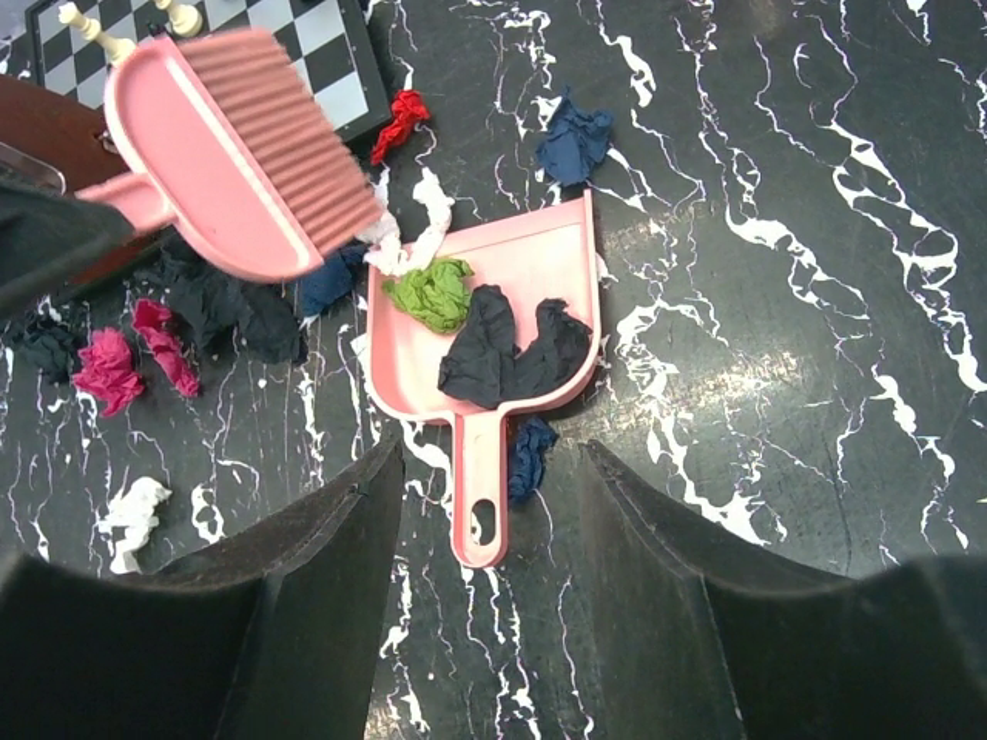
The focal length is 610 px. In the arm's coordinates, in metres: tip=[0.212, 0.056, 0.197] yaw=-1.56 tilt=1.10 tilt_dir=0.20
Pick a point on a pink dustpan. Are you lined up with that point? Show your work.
Pink dustpan: at (540, 255)
Going straight down, the gripper lands at: (614, 481)
Gap right in the picture ≈ -0.038 m
Gap up in the picture ≈ 0.132 m
Picture right, in the arm's axes = (cos(yaw), sin(yaw)) = (cos(-1.56), sin(-1.56)) = (0.011, -1.000)
Picture up, in the arm's axes = (-sin(yaw), cos(yaw)) = (1.000, 0.011)
Move = gap right * picture right + gap up * picture up = -0.038 * (0.011, -1.000) + 0.132 * (1.000, 0.011) = (0.132, 0.039) m
Goal = tip + move = (0.212, 0.056) + (0.132, 0.039) = (0.344, 0.095) m
Length of the move = sqrt(0.132^2 + 0.039^2) = 0.138 m
Lined up (within 0.02 m)? 0.138 >= 0.02, so no
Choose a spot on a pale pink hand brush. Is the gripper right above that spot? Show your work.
Pale pink hand brush: at (232, 150)
Going straight down, the gripper lands at: (614, 481)
Gap right in the picture ≈ -0.150 m
Gap up in the picture ≈ 0.150 m
Picture right, in the arm's axes = (cos(yaw), sin(yaw)) = (cos(-1.56), sin(-1.56)) = (0.011, -1.000)
Picture up, in the arm's axes = (-sin(yaw), cos(yaw)) = (1.000, 0.011)
Move = gap right * picture right + gap up * picture up = -0.150 * (0.011, -1.000) + 0.150 * (1.000, 0.011) = (0.148, 0.152) m
Goal = tip + move = (0.212, 0.056) + (0.148, 0.152) = (0.360, 0.208) m
Length of the move = sqrt(0.148^2 + 0.152^2) = 0.212 m
Lined up (within 0.02 m)? 0.212 >= 0.02, so no
